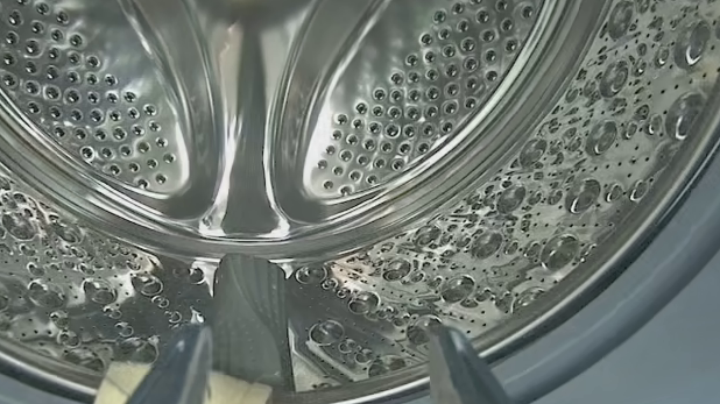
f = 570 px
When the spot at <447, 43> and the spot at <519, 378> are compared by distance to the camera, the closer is the spot at <519, 378>.
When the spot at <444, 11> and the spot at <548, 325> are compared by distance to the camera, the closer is the spot at <548, 325>.
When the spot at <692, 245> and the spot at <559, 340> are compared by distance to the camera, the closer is the spot at <692, 245>.
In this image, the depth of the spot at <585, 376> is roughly 7 inches.
